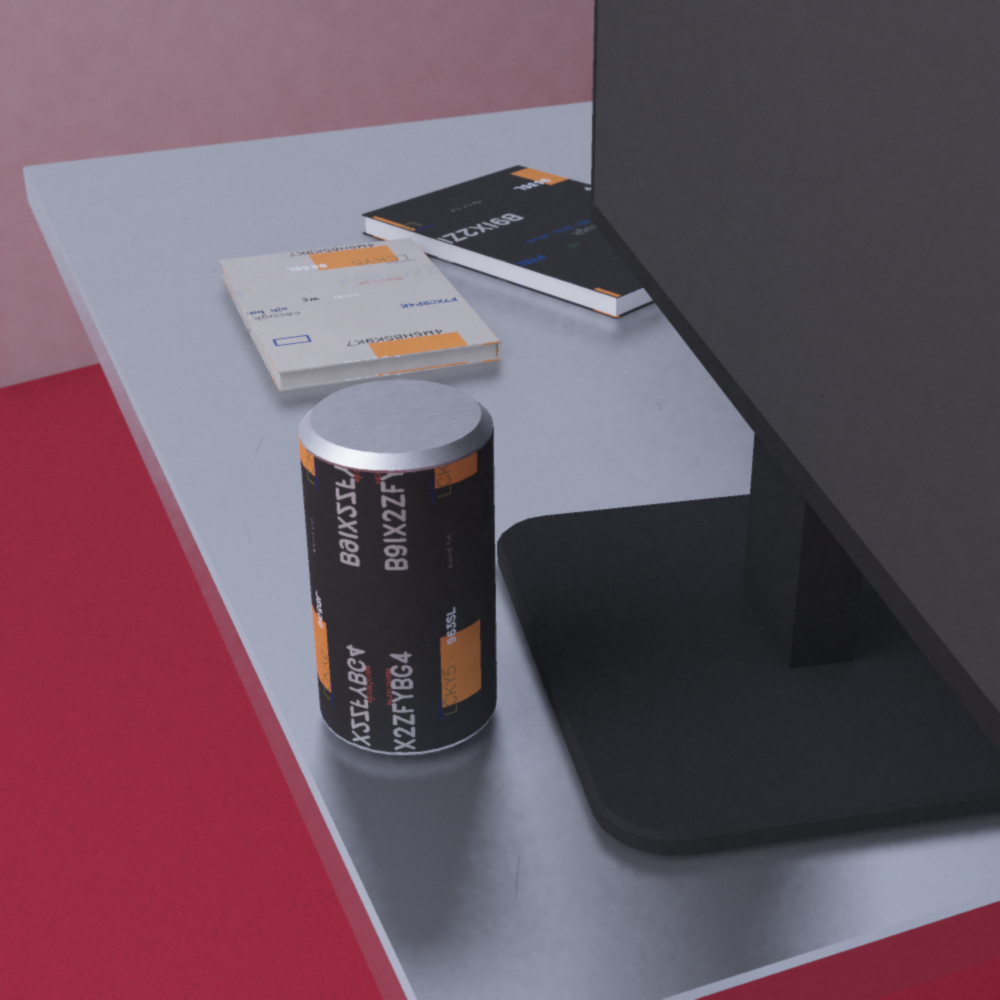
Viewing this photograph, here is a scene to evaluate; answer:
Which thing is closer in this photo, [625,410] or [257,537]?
[257,537]

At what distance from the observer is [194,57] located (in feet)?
9.52

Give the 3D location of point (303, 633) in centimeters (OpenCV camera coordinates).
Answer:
(-7.9, 5.4, 63.7)

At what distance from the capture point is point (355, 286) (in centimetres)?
94.8

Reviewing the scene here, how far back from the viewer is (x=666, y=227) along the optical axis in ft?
2.17

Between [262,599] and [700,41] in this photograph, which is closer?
[700,41]

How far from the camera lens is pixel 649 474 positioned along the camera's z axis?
756 millimetres

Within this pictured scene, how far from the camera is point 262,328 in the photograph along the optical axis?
2.925 feet

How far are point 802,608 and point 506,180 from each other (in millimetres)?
613

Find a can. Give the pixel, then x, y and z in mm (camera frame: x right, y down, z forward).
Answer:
(402, 564), at (-32, 21, 523)

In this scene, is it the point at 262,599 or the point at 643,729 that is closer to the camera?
the point at 643,729

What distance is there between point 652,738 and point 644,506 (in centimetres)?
17.0

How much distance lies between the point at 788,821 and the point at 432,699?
0.13 metres

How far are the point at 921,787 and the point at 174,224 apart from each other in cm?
72.5

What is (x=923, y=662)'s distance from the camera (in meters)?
0.60

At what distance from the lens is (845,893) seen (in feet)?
1.65

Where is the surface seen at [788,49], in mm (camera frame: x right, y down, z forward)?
(93, -145, 506)

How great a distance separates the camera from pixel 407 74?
3.18m
